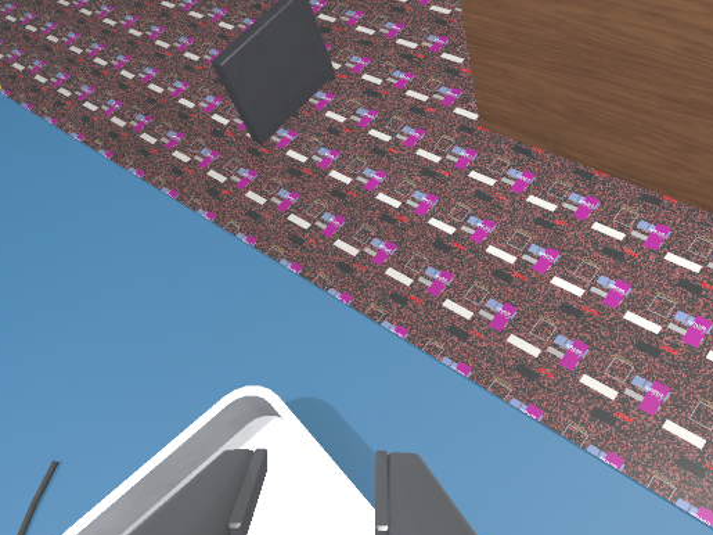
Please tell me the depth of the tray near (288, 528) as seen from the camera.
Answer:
~0.43 m.
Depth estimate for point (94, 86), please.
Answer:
~2.35 m.
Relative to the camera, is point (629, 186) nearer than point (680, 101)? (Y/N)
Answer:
N.
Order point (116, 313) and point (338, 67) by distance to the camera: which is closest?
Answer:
Point (116, 313).
